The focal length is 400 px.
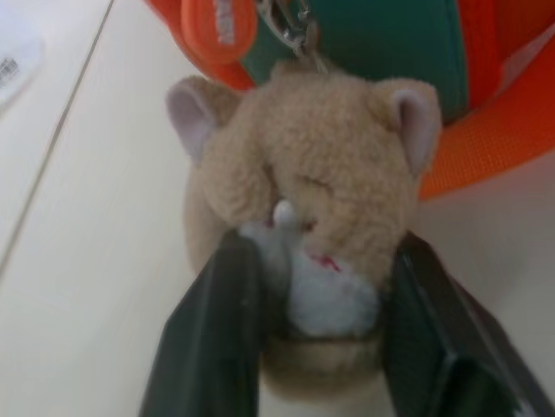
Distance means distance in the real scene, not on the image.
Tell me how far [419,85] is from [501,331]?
45 millimetres

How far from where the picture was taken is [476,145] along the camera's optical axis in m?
0.110

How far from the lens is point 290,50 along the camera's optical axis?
0.091 metres

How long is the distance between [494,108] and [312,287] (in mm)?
78

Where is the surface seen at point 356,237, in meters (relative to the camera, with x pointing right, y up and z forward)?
(0.014, -0.005, 0.073)

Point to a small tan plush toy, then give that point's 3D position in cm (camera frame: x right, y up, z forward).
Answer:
[302,216], at (0.5, -0.1, 7.7)

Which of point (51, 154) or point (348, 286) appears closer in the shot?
point (348, 286)

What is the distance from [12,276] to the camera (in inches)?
7.34

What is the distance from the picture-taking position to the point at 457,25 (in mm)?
86

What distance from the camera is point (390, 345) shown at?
0.073 m

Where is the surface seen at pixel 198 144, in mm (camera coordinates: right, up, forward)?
(-18, 15, 92)

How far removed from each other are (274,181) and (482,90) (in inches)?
2.61

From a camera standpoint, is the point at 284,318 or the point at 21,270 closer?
the point at 284,318

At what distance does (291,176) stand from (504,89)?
0.080 meters

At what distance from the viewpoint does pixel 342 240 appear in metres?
0.073

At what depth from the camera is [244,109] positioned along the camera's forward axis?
0.290 feet

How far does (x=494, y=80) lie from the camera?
0.352 feet
